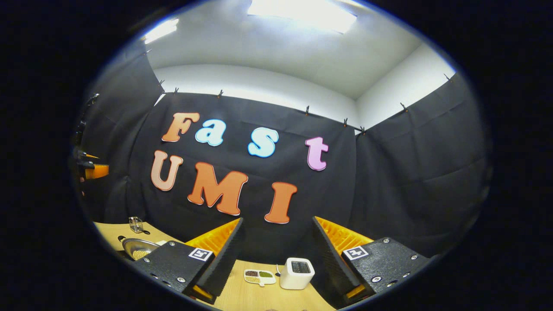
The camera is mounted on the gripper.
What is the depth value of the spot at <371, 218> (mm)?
711 millimetres
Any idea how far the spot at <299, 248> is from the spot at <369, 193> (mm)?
682 millimetres
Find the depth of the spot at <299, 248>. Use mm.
740 millimetres
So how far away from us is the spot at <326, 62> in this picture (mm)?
1894 millimetres
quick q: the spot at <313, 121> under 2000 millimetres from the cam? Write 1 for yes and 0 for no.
1
